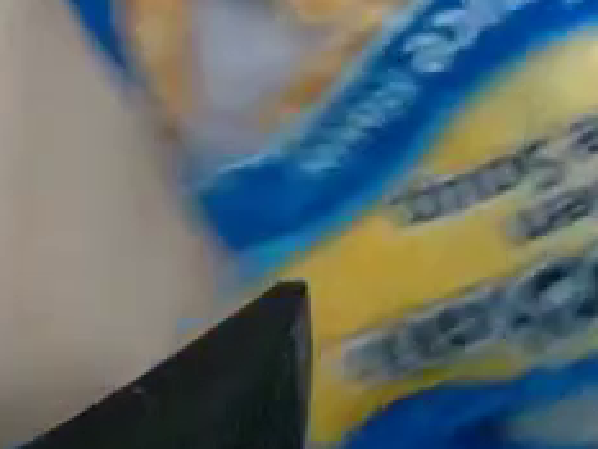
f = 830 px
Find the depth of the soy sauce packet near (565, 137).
11.7 centimetres

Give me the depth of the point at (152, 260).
17.6 centimetres

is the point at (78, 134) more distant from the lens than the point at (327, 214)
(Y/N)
Y

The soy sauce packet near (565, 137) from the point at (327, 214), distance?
3.7 centimetres

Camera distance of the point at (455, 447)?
12.6 centimetres

